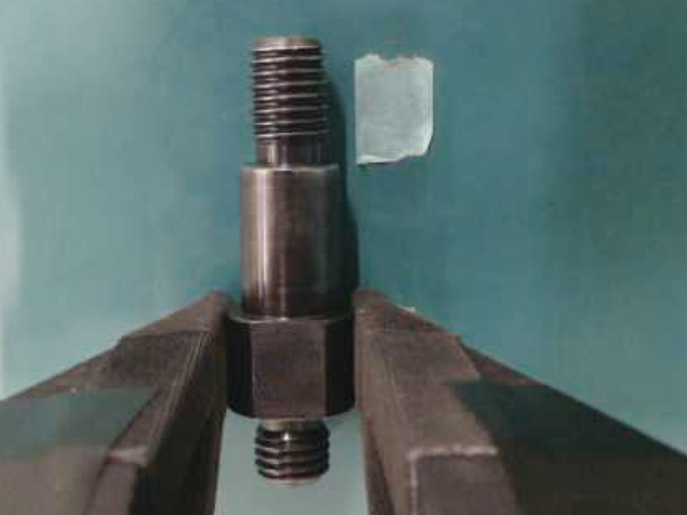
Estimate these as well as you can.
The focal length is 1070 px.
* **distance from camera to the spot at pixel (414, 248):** 0.16 m
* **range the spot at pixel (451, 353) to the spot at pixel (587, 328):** 0.05 m
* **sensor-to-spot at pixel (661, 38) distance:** 0.15 m
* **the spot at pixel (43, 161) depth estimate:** 0.15 m
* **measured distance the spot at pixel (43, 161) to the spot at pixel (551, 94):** 0.07 m
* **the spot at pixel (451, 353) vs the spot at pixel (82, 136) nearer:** the spot at pixel (451, 353)
